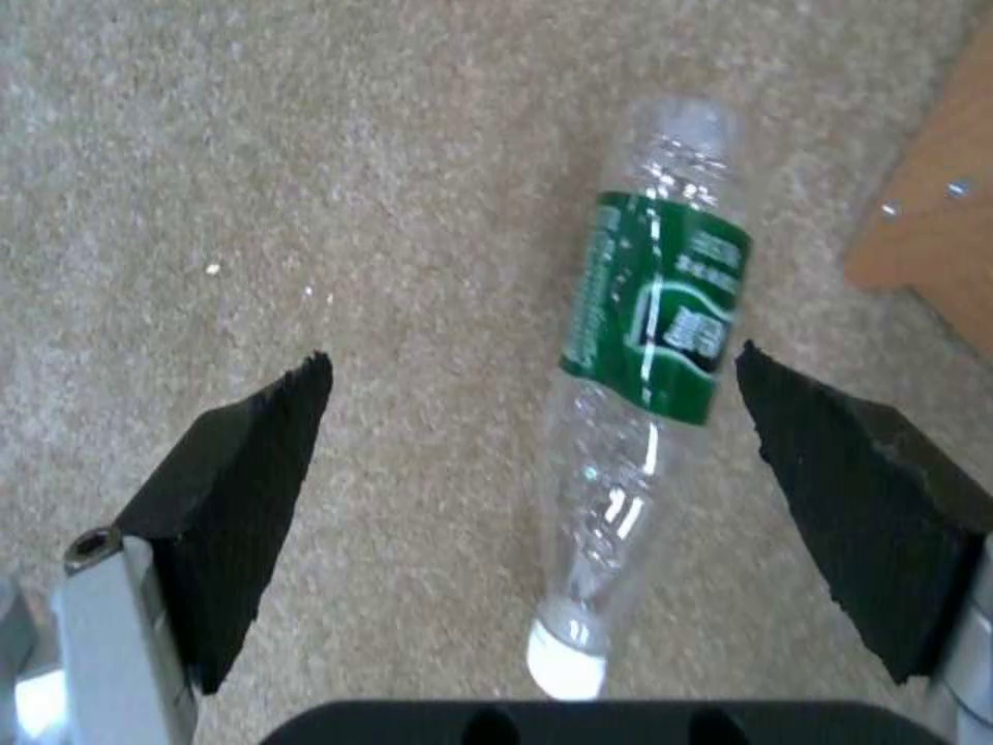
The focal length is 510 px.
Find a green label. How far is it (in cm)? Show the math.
Pixel: (653, 311)
Edges: (578, 288), (731, 324)
Size in pixels = sqrt((731 - 578)^2 + (324 - 288)^2) = 157 px
True size: about 5.7 cm
Distance from the camera = focal length * true size / size in pixels = 510 * 5.7 / 157 = 18.5 cm
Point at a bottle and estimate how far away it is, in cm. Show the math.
Pixel: (667, 251)
Edges: (554, 380), (706, 417)
Size in pixels = sqrt((706 - 554)^2 + (417 - 380)^2) = 156 px
True size: about 5.9 cm
Distance from the camera = focal length * true size / size in pixels = 510 * 5.9 / 156 = 19.3 cm
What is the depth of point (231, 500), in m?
0.083
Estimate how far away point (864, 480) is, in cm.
8.8
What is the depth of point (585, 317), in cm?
19.5
